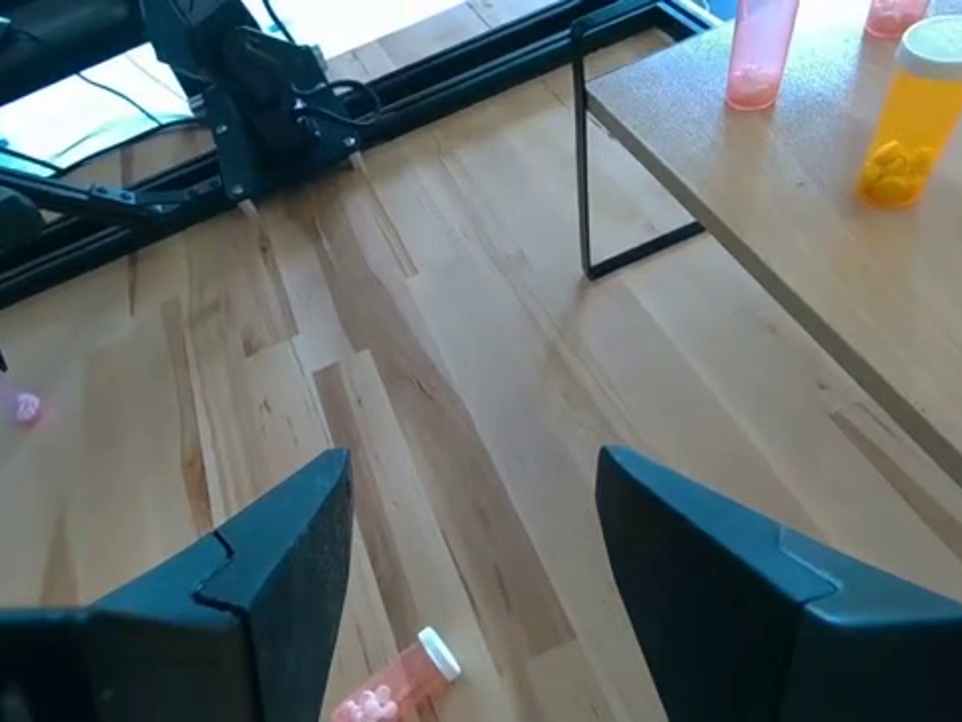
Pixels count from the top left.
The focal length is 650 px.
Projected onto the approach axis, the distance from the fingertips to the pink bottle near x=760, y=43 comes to 0.208 metres.
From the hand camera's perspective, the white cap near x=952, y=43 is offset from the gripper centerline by 0.079 metres up.
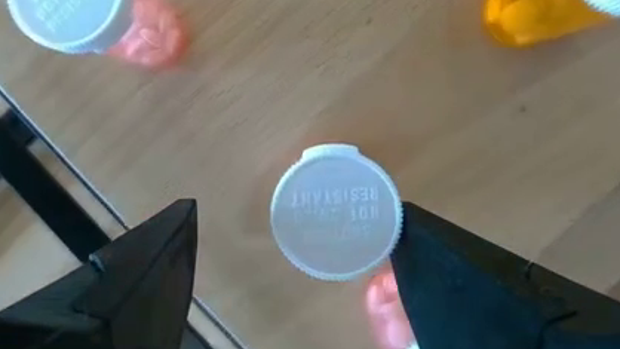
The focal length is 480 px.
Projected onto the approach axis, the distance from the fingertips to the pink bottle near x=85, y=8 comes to 0.006 metres.
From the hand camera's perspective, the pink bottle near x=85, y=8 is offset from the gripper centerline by 0.047 metres up.
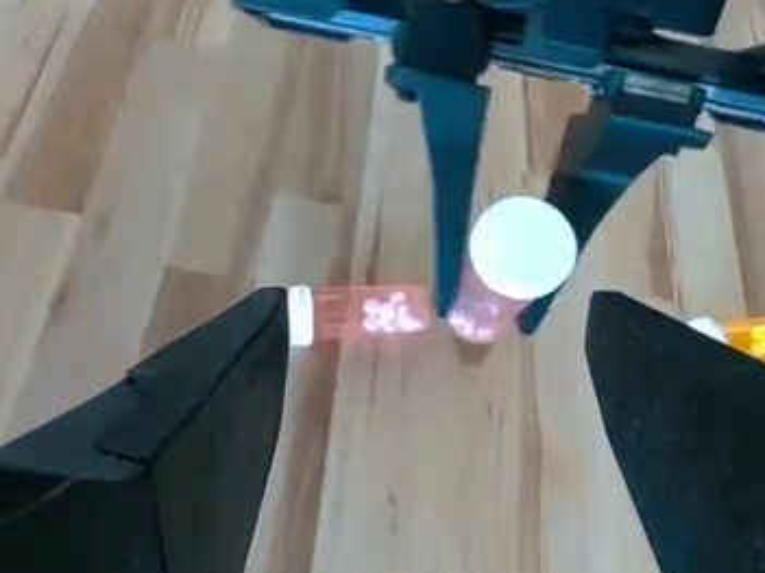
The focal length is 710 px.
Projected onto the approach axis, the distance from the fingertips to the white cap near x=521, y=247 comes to 0.072 metres.
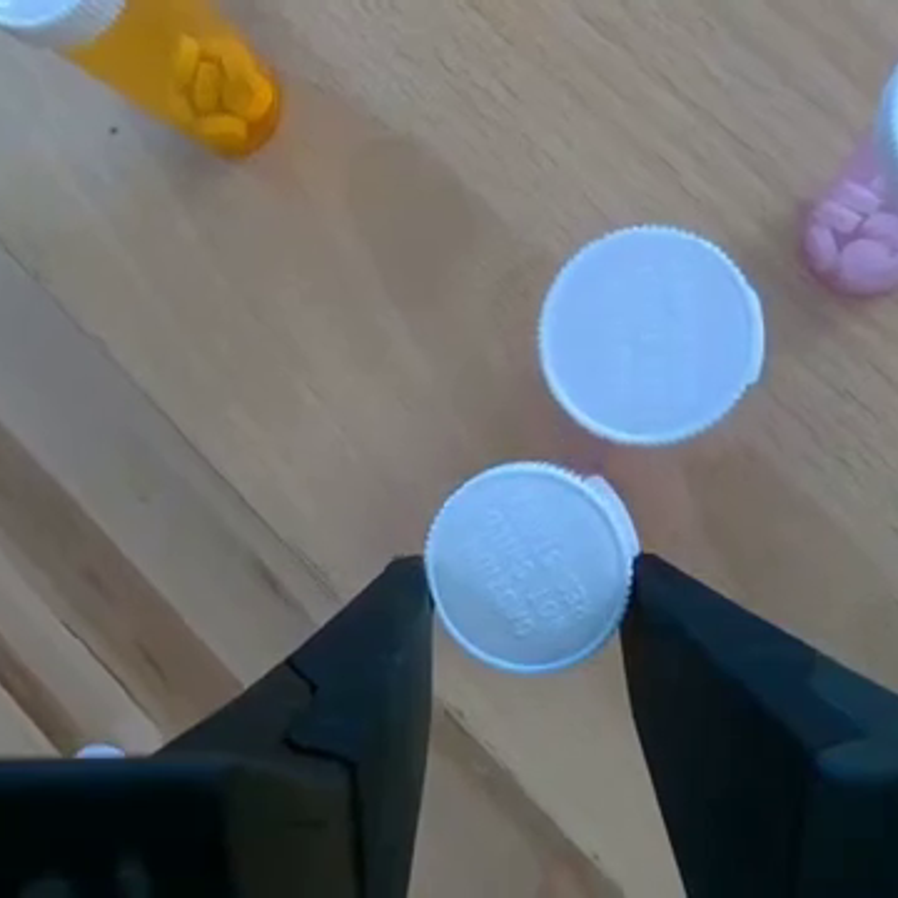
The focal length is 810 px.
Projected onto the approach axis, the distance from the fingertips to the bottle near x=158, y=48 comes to 0.050 metres.
